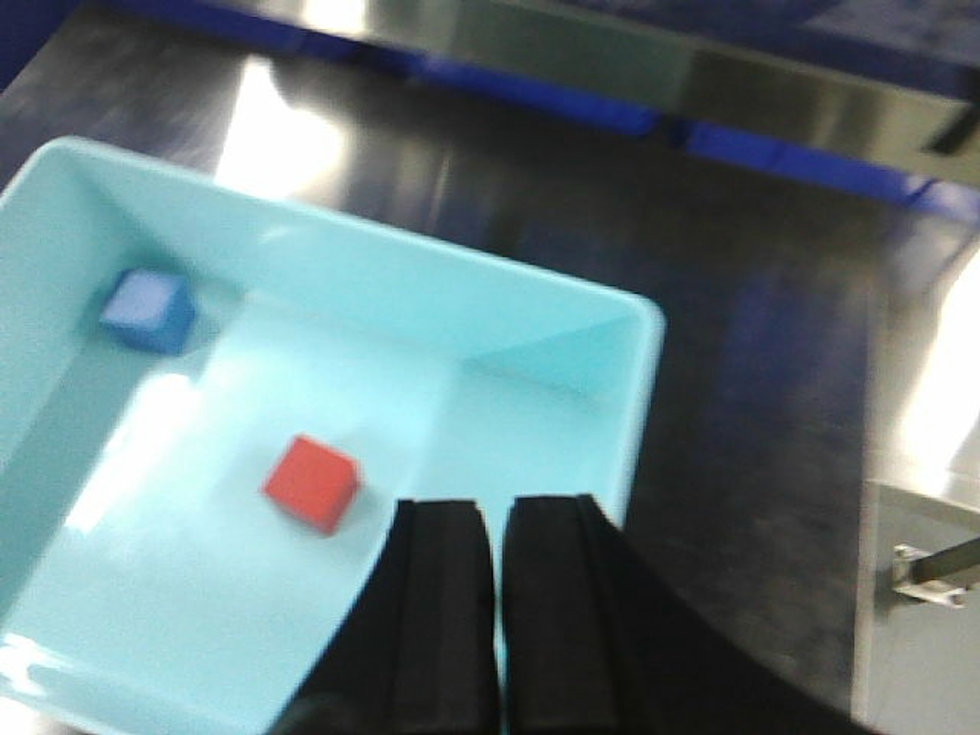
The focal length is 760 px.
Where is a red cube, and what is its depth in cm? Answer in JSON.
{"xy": [311, 483], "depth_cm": 38.6}
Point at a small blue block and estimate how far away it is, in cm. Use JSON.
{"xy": [147, 313], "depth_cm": 42.4}
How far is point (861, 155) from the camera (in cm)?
47.2
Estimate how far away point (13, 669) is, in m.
0.331
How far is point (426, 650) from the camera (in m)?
0.082
